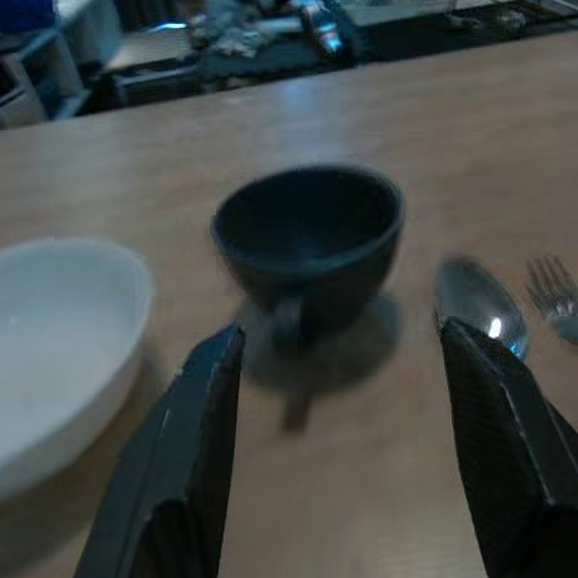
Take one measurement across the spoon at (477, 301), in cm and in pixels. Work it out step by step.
Actual span ≈ 4.6 cm
Opposite edges: (435, 286), (524, 318)
Apparent span = √((524 - 435)² + (318 - 286)²) = 95 px
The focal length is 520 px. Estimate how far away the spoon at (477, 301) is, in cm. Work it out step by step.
Distance = focal length × actual span / apparent span = 520 × 4.6 / 95 = 25.2 cm
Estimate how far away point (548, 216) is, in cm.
31.7
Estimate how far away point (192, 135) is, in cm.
50.9
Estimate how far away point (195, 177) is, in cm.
43.4
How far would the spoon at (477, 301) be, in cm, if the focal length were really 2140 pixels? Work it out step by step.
Distance = focal length × actual span / apparent span = 2140 × 4.6 / 95 = 103.6 cm
